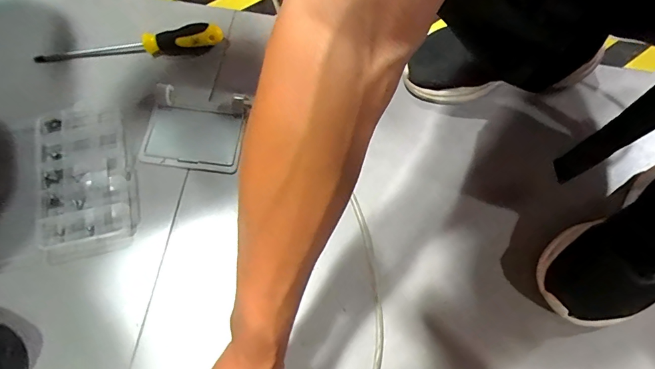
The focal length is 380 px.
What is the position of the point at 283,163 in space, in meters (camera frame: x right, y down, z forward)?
(-0.021, -0.010, 0.179)

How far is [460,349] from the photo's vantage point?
1.331ft

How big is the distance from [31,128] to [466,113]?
55.8 centimetres

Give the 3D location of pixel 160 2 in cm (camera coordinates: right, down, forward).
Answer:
(-24.3, -26.3, 54.8)

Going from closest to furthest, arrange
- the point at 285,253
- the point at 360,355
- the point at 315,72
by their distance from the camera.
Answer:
the point at 315,72, the point at 285,253, the point at 360,355

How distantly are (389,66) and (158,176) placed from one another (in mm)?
365

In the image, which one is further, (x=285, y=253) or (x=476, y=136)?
(x=476, y=136)

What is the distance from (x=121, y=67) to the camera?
20.08 inches

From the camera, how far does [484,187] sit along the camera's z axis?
0.48 metres

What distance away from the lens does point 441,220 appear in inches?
17.93

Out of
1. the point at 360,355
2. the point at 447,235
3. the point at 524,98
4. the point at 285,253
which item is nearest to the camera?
the point at 285,253

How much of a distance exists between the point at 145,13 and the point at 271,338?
1.758 feet

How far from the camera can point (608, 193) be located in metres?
0.47

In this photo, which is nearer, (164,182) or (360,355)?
(360,355)

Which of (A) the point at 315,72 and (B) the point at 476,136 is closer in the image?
(A) the point at 315,72

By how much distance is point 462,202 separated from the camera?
46.7 centimetres

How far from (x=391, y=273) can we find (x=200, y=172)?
25.9 centimetres

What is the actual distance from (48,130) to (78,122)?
0.115 feet

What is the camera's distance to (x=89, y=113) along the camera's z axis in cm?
47.4

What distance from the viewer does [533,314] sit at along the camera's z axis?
0.42m

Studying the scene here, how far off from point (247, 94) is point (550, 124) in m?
0.40

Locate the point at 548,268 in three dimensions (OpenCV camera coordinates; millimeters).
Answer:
(243, 93, 416)

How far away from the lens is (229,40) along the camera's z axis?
0.51 m
